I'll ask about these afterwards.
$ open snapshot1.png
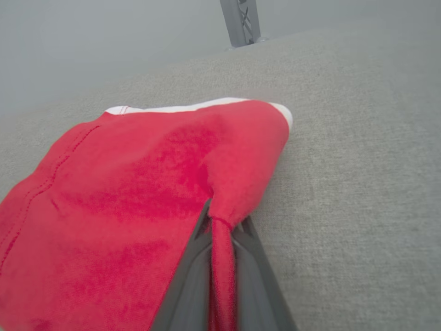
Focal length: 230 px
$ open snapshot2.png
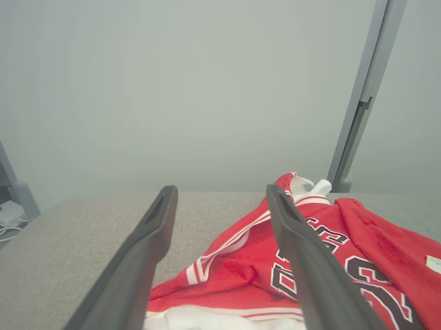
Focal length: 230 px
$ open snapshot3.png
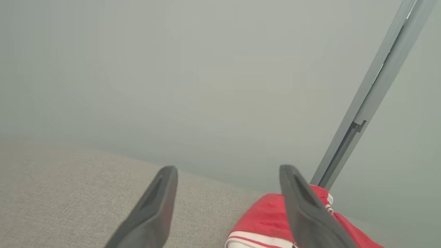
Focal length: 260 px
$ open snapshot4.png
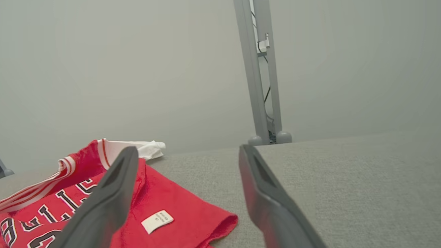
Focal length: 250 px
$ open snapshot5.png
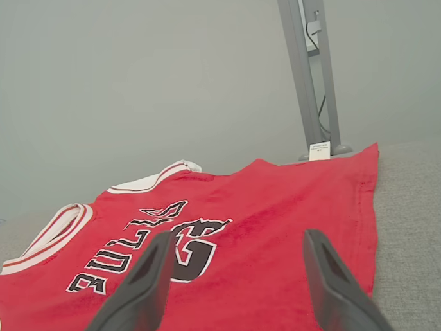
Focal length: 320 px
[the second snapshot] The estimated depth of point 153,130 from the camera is 62 cm.
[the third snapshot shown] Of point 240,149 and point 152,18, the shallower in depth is point 152,18.
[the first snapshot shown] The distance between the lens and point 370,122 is 14 cm.
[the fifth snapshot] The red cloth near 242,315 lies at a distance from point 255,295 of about 2 cm.
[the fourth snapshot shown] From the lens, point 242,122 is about 70 cm away.
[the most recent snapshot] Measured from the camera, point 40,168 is 86 cm away.
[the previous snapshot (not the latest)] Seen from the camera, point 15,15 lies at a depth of 61 cm.
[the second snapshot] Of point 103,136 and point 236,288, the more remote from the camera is point 103,136.
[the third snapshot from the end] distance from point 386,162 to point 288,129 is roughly 30 cm
